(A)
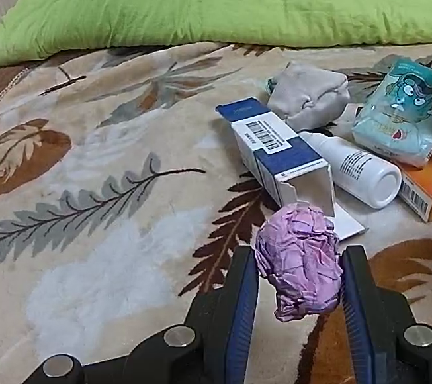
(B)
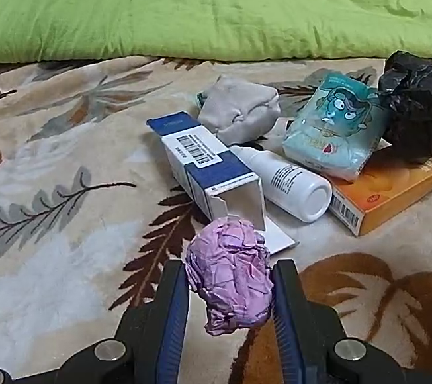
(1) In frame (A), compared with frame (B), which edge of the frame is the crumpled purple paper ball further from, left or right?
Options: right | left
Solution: left
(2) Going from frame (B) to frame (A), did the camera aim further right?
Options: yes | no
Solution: no
